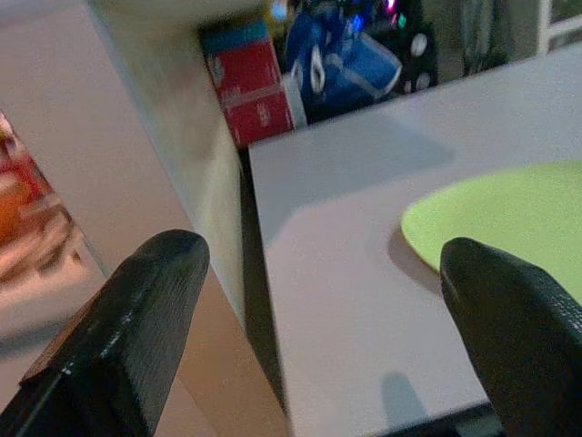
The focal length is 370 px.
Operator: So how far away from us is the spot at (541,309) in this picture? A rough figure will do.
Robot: 7 cm
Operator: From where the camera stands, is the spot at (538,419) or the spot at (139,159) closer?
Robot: the spot at (538,419)
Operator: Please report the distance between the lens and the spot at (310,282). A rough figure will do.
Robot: 36 cm
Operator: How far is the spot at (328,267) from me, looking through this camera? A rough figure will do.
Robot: 38 cm
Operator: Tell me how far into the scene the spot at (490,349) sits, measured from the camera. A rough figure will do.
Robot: 8 cm
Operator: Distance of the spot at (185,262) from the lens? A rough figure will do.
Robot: 9 cm
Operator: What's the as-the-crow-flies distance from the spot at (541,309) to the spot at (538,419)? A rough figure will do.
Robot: 2 cm
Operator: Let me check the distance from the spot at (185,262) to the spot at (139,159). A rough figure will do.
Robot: 24 cm
